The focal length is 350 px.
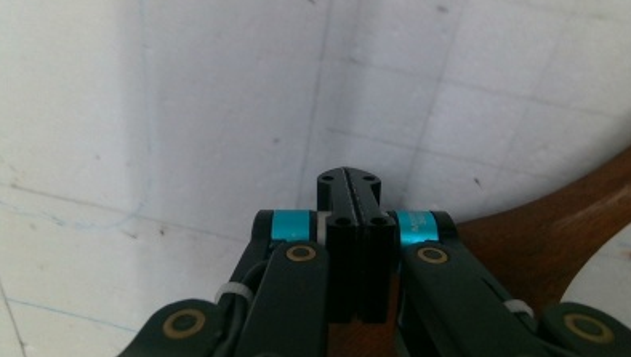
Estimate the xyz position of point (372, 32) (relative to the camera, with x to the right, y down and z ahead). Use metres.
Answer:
(0.014, -0.036, 0.085)

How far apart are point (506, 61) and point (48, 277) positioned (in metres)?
0.180

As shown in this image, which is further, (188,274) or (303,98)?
(188,274)

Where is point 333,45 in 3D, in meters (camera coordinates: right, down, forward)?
(0.005, -0.033, 0.088)

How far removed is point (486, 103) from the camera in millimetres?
89

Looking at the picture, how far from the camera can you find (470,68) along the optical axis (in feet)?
0.282

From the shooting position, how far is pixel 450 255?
67 millimetres

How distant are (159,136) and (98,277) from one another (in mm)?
73

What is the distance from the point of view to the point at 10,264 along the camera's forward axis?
14.1cm

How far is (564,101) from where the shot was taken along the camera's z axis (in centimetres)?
8.6

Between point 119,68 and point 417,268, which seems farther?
point 119,68

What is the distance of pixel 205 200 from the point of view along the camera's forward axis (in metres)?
0.114

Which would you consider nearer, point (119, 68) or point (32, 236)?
point (119, 68)

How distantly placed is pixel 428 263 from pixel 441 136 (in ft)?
0.137

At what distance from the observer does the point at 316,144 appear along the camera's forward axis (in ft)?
0.329

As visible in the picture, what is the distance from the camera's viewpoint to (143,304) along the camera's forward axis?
0.462 ft
